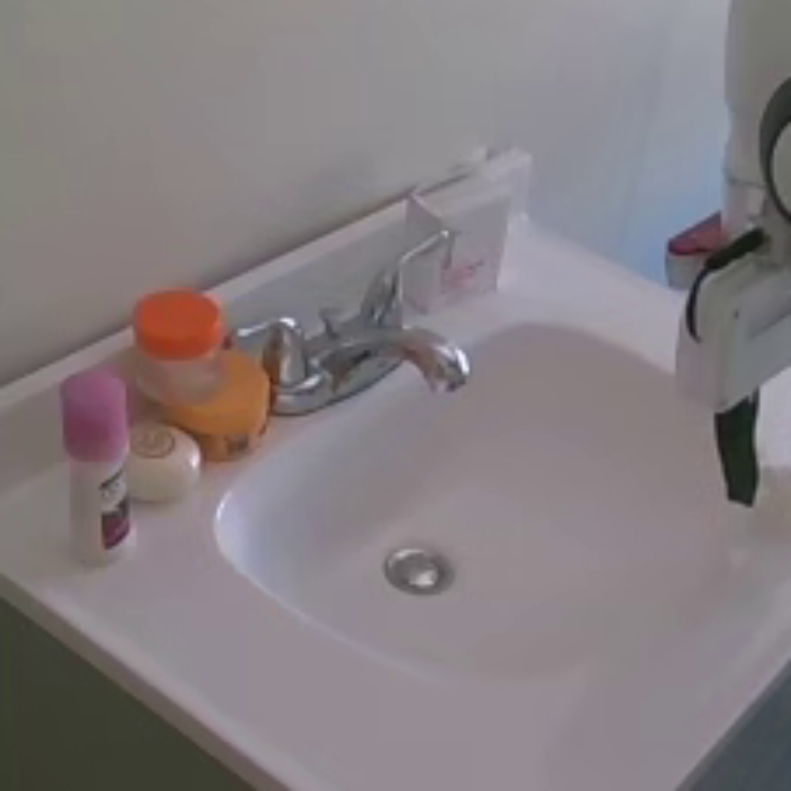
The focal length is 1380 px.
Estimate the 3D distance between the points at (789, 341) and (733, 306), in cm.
7.7
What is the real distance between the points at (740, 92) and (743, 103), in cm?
0.6
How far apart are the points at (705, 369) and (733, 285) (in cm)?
5.2
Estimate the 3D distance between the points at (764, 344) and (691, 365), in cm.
5.2
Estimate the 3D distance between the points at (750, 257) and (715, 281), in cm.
3.5
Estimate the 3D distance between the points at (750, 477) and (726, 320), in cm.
14.1
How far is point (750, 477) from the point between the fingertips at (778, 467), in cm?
5.6
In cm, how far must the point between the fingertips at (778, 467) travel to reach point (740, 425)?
8.7
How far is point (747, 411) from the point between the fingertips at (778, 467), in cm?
9.7
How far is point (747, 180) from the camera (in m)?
0.82
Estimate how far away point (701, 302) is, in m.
0.82
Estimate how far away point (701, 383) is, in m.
0.84
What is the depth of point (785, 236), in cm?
82.2
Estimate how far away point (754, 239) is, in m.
0.83
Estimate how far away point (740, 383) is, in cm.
85.2
